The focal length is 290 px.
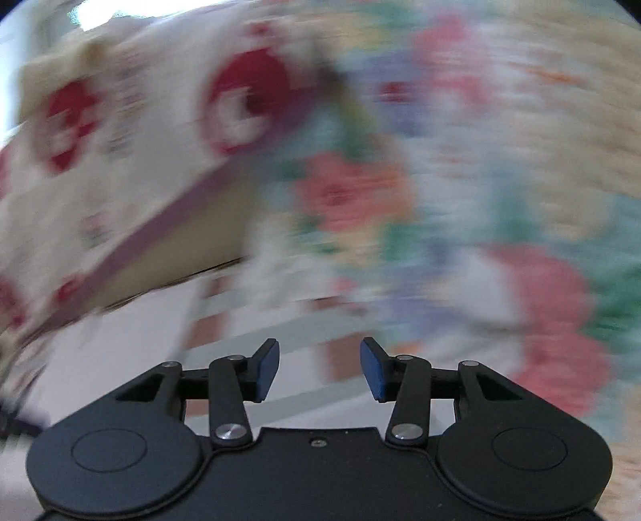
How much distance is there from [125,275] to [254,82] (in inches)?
19.51

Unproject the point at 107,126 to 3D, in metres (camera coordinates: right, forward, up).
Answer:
(-0.425, 0.436, 0.309)

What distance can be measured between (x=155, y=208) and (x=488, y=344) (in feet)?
1.952

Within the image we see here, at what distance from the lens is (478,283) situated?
0.939 feet

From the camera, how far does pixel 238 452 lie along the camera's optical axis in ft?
0.171

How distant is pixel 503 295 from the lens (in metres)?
0.246

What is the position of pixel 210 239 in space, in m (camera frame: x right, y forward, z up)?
(-0.222, 0.593, 0.083)

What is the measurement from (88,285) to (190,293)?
320 millimetres

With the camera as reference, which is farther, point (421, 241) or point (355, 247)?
point (355, 247)

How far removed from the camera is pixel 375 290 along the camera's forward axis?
0.394 meters

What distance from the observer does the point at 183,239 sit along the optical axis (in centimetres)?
57.7

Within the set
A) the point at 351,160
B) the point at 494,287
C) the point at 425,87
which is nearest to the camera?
the point at 494,287

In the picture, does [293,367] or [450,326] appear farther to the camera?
[293,367]

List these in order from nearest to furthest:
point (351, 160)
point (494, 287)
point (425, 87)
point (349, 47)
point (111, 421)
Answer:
point (111, 421), point (494, 287), point (425, 87), point (349, 47), point (351, 160)

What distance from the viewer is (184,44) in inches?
15.32

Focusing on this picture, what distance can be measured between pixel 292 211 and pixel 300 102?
20.6 cm

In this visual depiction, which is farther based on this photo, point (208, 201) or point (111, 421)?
point (208, 201)

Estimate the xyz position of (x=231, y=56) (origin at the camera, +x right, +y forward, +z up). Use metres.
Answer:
(-0.147, 0.395, 0.381)

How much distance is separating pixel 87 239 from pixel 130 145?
24.4 centimetres

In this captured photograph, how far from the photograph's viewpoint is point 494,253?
0.862 ft

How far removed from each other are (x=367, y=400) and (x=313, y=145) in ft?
1.383

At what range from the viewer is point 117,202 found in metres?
0.512

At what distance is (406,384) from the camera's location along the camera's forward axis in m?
0.079
